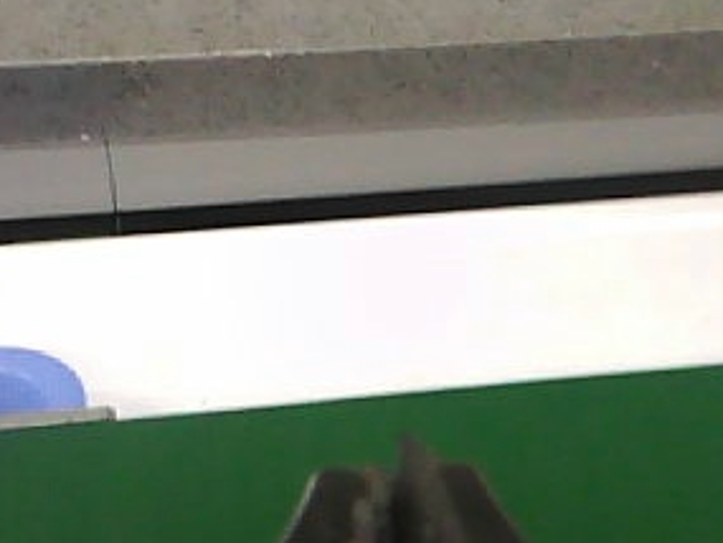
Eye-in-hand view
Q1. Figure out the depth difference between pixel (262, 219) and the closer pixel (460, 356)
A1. 8.1 cm

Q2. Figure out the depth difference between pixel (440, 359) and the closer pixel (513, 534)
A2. 41.9 cm

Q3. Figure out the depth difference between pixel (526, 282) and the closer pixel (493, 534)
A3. 45.7 cm

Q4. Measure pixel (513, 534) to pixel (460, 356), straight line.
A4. 42.2 cm

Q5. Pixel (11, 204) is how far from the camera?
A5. 57.9 cm

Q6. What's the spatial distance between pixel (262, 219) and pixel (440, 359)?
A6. 13.1 cm

